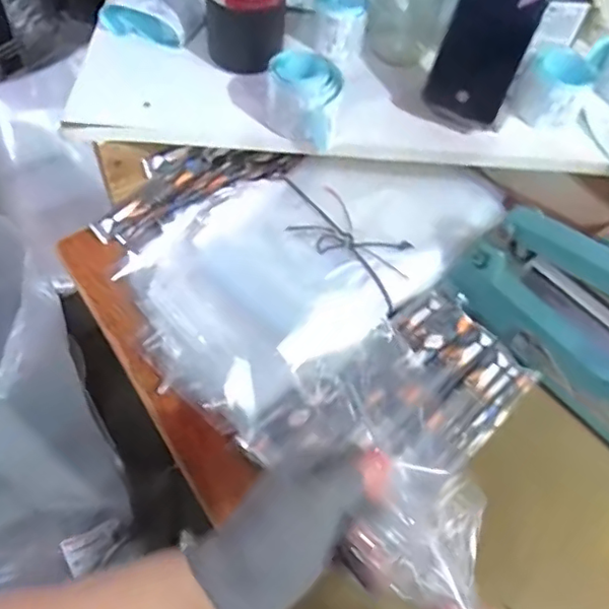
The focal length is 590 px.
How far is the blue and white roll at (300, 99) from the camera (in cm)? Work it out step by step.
Endpoints: (303, 47), (303, 149)
Actual span: about 9.8 cm
Span in pixels = 149 - 47 = 102 px
Depth = focal length * actual span / span in pixels = 590 * 9.8 / 102 = 56.7 cm
